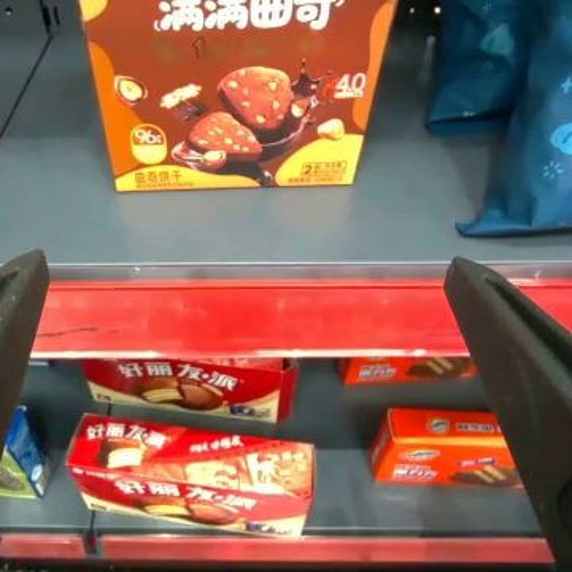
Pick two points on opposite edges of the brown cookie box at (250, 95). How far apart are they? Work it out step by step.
True size ≈ 13.3 cm
Edge pixels: (99, 95), (374, 95)
Size in pixels = 374 − 99 = 275 px
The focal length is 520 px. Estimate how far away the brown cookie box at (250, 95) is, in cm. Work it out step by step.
Depth = focal length × true size / size in pixels = 520 × 13.3 / 275 = 25.1 cm
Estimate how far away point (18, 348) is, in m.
0.102
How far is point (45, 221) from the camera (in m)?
0.275
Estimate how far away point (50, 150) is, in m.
0.321
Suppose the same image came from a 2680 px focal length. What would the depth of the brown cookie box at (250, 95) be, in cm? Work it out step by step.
Depth = focal length × true size / size in pixels = 2680 × 13.3 / 275 = 129.6 cm
